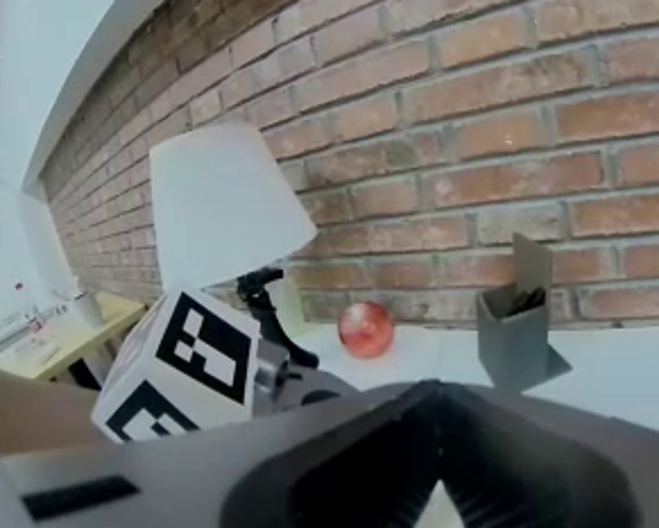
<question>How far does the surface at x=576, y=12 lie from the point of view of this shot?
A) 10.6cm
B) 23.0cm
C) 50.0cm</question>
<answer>B)</answer>
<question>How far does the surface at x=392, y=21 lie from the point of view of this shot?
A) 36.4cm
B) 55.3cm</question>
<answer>A)</answer>
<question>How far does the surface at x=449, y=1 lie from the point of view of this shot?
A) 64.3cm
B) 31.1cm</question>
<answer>B)</answer>
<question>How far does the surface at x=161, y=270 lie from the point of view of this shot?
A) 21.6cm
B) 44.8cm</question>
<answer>B)</answer>
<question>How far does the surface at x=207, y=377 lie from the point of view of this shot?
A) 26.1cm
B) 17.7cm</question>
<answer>B)</answer>
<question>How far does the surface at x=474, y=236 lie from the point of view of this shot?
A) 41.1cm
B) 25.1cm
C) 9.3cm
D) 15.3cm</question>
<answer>A)</answer>
